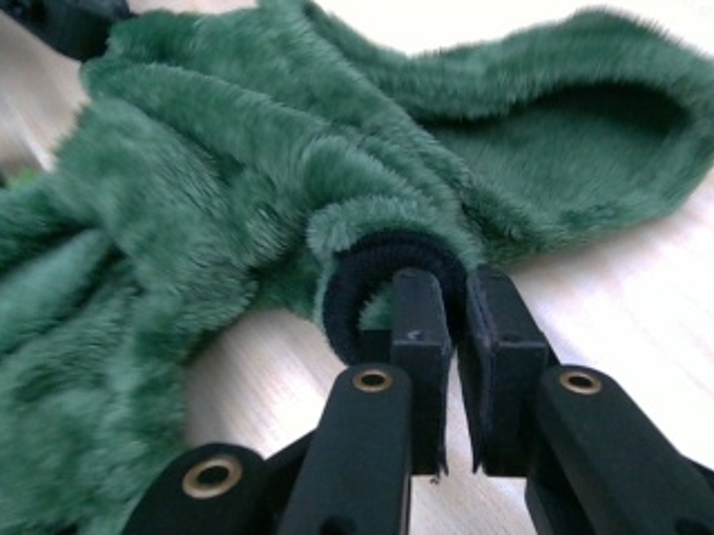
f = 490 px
Is the separation between point (404, 170) and the camera under 27cm? Return a boolean.
true
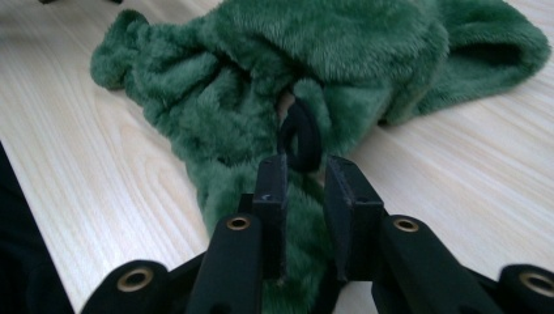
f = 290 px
Is the separation between point (86, 278) and the camera under 40cm? Return a boolean.
true
